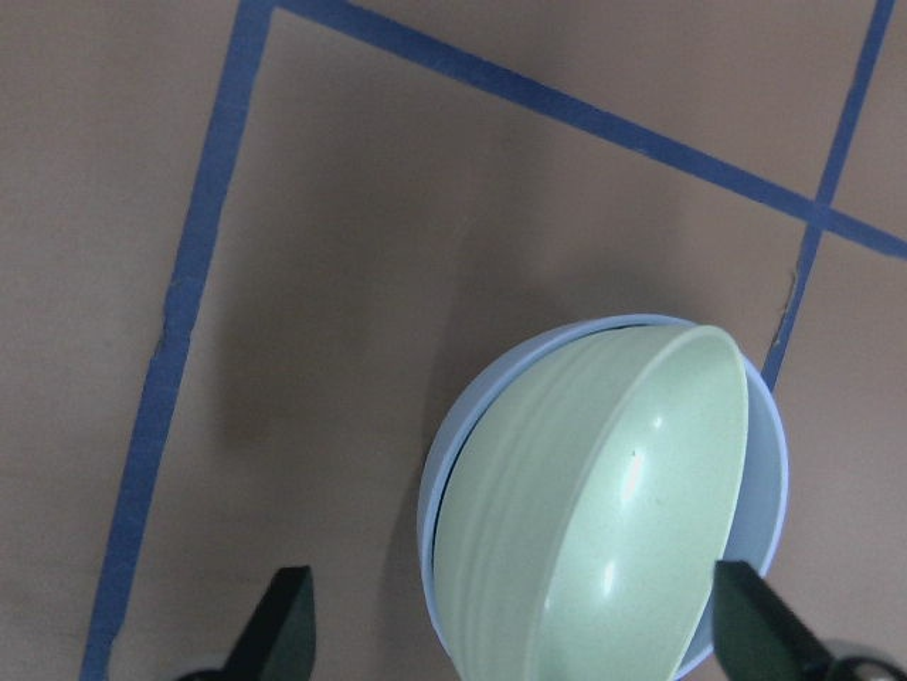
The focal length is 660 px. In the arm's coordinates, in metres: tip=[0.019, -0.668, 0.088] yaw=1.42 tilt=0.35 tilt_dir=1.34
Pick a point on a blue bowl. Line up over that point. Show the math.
Blue bowl: at (457, 451)
Spot straight below the gripper: (508, 579)
Gap right in the image ≈ 0.000 m
Gap up in the image ≈ 0.022 m
Image right, in the arm's axes = (cos(yaw), sin(yaw)) = (cos(1.42), sin(1.42)) = (0.150, 0.989)
Image up, in the arm's axes = (-sin(yaw), cos(yaw)) = (-0.989, 0.150)
Move = gap right × image right + gap up × image up = 0.000 × (0.150, 0.989) + 0.022 × (-0.989, 0.150) = (-0.022, 0.003) m
Goal = tip + move = (0.019, -0.668) + (-0.022, 0.003) = (-0.003, -0.665) m
Distance to move = √((-0.022)² + 0.003²) = 0.022 m
Already lined up (within 0.02 m)? 0.022 ≥ 0.02, so no
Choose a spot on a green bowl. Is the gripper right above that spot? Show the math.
Green bowl: at (608, 512)
Spot straight below the gripper: (508, 579)
Gap right in the image ≈ 0.073 m
Gap up in the image ≈ -0.022 m (as if seen from straight overhead; perspective puts the point's pixel above the landing spot)
Image right, in the arm's axes = (cos(yaw), sin(yaw)) = (cos(1.42), sin(1.42)) = (0.150, 0.989)
Image up, in the arm's axes = (-sin(yaw), cos(yaw)) = (-0.989, 0.150)
Move = gap right × image right + gap up × image up = 0.073 × (0.150, 0.989) + (-0.022) × (-0.989, 0.150) = (0.033, 0.069) m
Goal = tip + move = (0.019, -0.668) + (0.033, 0.069) = (0.052, -0.599) m
Distance to move = √(0.033² + 0.069²) = 0.076 m
Lined up (within 0.02 m)? 0.076 ≥ 0.02, so no
